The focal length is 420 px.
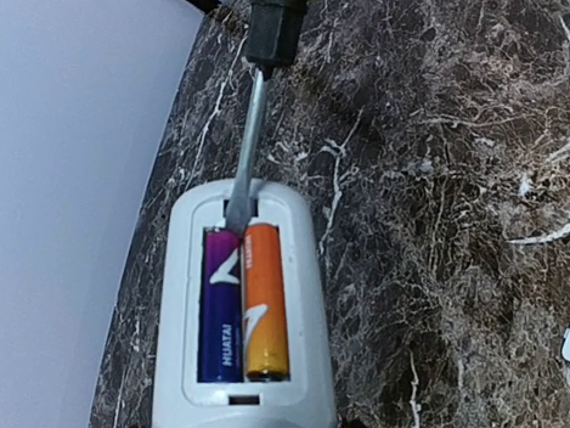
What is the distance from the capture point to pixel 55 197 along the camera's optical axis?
551 mm

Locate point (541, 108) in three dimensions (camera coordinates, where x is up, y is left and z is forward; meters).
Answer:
(0.073, -0.182, 0.251)

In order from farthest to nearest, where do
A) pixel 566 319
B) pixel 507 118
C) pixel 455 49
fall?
pixel 455 49 → pixel 507 118 → pixel 566 319

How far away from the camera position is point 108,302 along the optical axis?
594mm

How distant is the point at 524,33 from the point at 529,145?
0.101 meters

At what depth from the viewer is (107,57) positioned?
63.2 cm

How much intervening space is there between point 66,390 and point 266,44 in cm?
61.7

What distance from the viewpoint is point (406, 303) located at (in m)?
0.278

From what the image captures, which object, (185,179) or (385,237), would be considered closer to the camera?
(385,237)

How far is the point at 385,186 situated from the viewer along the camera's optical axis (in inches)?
12.79

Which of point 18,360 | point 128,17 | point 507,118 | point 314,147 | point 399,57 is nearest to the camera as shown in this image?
point 507,118

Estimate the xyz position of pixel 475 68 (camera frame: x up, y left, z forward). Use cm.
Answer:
(11.5, -15.5, 29.9)

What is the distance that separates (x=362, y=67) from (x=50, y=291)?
20.04 inches

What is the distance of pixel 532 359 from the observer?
205mm

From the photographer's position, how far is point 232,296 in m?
0.101

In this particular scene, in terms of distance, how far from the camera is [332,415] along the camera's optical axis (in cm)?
8.8

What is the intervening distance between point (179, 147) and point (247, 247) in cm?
52.2

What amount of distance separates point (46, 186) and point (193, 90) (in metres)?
0.277

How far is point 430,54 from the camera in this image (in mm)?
337

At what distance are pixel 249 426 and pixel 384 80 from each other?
34.5 cm

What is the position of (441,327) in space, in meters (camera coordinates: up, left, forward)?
(-0.073, -0.104, 0.254)

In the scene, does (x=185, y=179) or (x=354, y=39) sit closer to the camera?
(x=354, y=39)

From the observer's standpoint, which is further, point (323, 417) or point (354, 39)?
point (354, 39)
